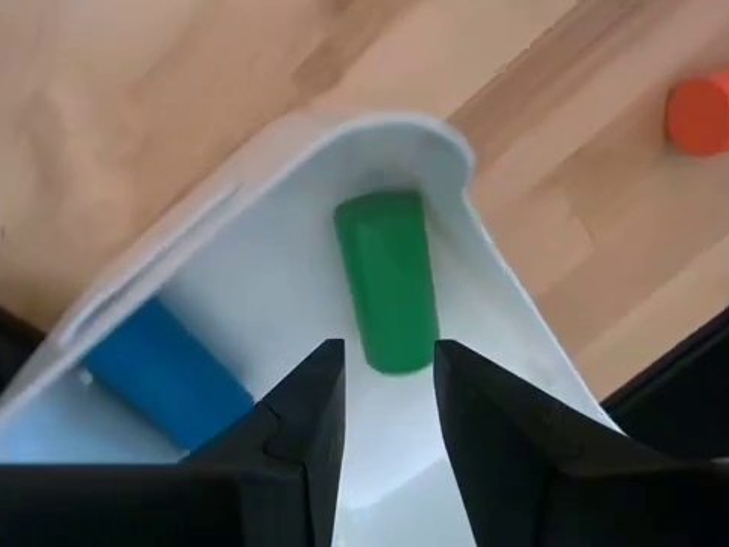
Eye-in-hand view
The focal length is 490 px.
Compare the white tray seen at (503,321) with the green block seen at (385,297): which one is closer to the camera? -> The green block, it seems.
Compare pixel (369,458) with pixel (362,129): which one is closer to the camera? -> Pixel (362,129), it seems.
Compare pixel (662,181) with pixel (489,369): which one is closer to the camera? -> Pixel (489,369), it seems.
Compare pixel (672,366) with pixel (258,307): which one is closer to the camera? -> Pixel (258,307), it seems.
